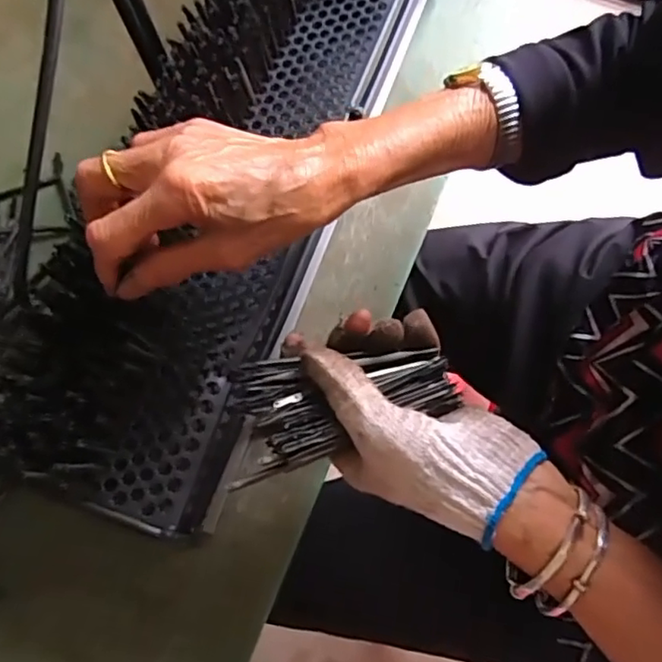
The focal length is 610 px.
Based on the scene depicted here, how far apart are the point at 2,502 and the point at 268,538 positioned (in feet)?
0.609

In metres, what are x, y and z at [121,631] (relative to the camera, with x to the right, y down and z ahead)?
(-0.139, 0.202, 0.429)

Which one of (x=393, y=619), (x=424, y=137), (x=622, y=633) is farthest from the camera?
(x=393, y=619)

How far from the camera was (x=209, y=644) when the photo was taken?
1.382 feet

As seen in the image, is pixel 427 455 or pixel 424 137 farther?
pixel 424 137

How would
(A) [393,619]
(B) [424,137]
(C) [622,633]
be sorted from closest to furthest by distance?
(C) [622,633]
(B) [424,137]
(A) [393,619]

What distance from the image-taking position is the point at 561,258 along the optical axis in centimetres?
50.6

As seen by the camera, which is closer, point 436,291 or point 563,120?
point 563,120

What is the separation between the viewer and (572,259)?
50.0cm

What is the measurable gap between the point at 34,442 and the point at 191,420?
0.083 meters

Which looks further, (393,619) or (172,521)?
(393,619)

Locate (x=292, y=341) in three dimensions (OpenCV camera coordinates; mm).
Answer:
(-20, 5, 348)

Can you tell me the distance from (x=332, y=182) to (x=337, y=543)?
0.338 m

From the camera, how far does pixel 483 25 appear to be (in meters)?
0.586

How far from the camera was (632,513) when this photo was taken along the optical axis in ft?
1.214

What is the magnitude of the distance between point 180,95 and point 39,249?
0.631ft

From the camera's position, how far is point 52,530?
0.442m

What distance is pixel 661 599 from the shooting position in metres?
0.285

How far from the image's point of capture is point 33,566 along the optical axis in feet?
1.434

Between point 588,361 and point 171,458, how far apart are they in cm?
27.5

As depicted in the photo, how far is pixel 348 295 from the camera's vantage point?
49.0 cm

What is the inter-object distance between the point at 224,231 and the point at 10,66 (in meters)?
0.401

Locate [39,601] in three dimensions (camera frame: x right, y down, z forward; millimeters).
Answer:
(-195, 182, 433)
